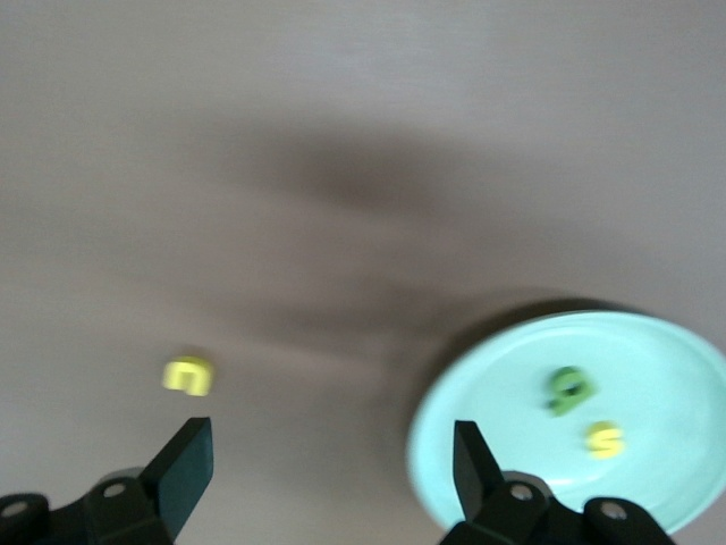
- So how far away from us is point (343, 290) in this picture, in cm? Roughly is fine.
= 26
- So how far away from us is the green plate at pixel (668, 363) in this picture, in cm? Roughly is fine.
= 27
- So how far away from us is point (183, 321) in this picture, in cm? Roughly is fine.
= 28
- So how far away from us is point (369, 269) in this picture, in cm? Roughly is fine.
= 26
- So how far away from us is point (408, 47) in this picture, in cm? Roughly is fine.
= 22
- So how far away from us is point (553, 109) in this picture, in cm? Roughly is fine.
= 22
